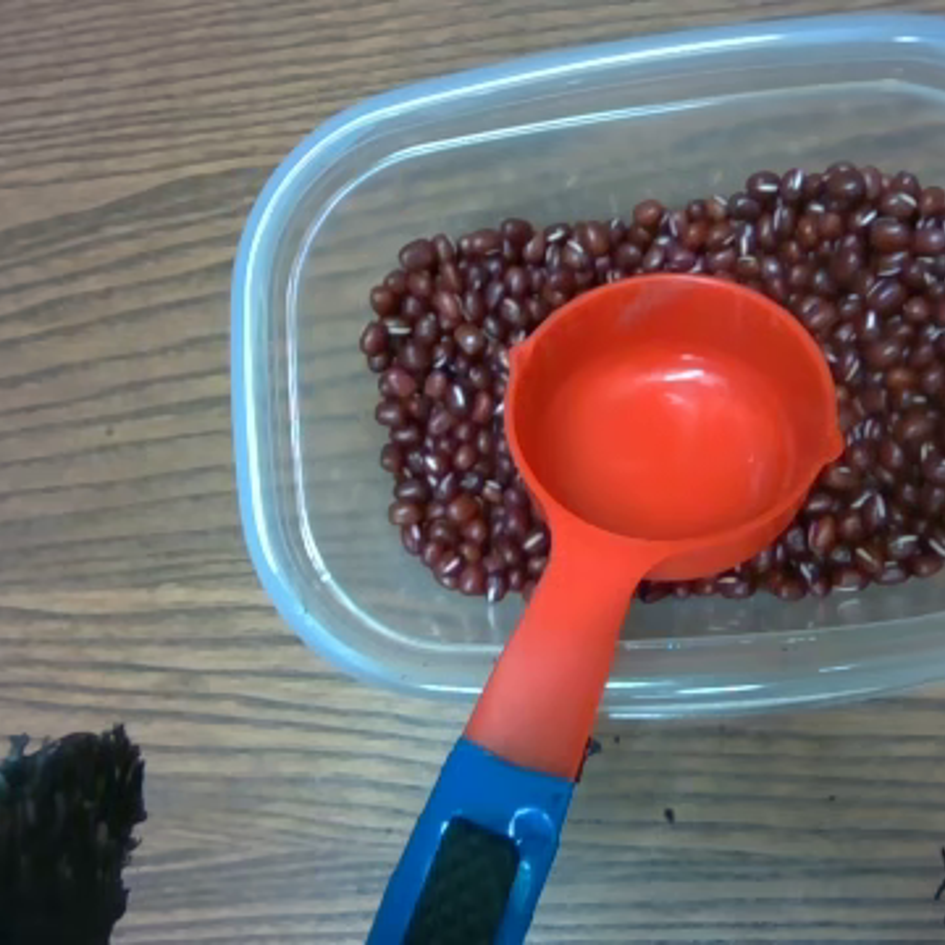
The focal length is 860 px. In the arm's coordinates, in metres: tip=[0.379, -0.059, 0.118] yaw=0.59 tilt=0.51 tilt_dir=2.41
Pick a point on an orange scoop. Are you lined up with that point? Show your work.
Orange scoop: pixel (668, 408)
Where the gripper would land: (596, 701)
Error right in the picture ≈ 0.010 m
Error up in the picture ≈ 0.053 m
Picture right, in the arm's axes = (cos(yaw), sin(yaw)) = (cos(0.59), sin(0.59)) = (0.831, 0.556)
Picture up, in the arm's axes = (-sin(yaw), cos(yaw)) = (-0.556, 0.831)
Move = error right × picture right + error up × picture up = 0.010 × (0.831, 0.556) + 0.053 × (-0.556, 0.831) = (-0.021, 0.050) m
Goal = tip + move = (0.379, -0.059) + (-0.021, 0.050) = (0.358, -0.009) m
Length of the move = √((-0.021)² + 0.050²) = 0.054 m
Lined up (within 0.02 m)? 0.054 ≥ 0.02, so no
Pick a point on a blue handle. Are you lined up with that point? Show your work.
Blue handle: pixel (494, 815)
Where the gripper would land: (596, 701)
Error right in the picture ≈ -0.015 m
Error up in the picture ≈ -0.017 m
Picture right, in the arm's axes = (cos(yaw), sin(yaw)) = (cos(0.59), sin(0.59)) = (0.831, 0.556)
Picture up, in the arm's axes = (-sin(yaw), cos(yaw)) = (-0.556, 0.831)
Move = error right × picture right + error up × picture up = -0.015 × (0.831, 0.556) + (-0.017) × (-0.556, 0.831) = (-0.003, -0.022) m
Goal = tip + move = (0.379, -0.059) + (-0.003, -0.022) = (0.376, -0.081) m
Length of the move = √((-0.003)² + (-0.022)²) = 0.022 m
Lined up (within 0.02 m)? 0.022 ≥ 0.02, so no
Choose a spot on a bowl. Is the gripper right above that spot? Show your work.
Bowl: pixel (552, 135)
Where the gripper would land: (596, 701)
Error right in the picture ≈ -0.012 m
Error up in the picture ≈ 0.103 m
Picture right, in the arm's axes = (cos(yaw), sin(yaw)) = (cos(0.59), sin(0.59)) = (0.831, 0.556)
Picture up, in the arm's axes = (-sin(yaw), cos(yaw)) = (-0.556, 0.831)
Move = error right × picture right + error up × picture up = -0.012 × (0.831, 0.556) + 0.103 × (-0.556, 0.831) = (-0.067, 0.079) m
Goal = tip + move = (0.379, -0.059) + (-0.067, 0.079) = (0.312, 0.020) m
Length of the move = √((-0.067)² + 0.079²) = 0.104 m
Lined up (within 0.02 m)? 0.104 ≥ 0.02, so no
